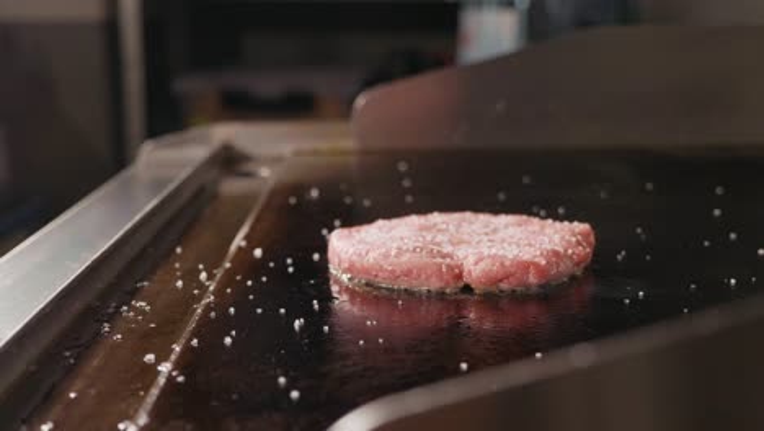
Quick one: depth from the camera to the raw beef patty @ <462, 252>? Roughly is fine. approx. 718 mm
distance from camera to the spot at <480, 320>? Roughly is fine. approx. 665 mm
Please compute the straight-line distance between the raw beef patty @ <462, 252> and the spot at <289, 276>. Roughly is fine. approx. 74 mm
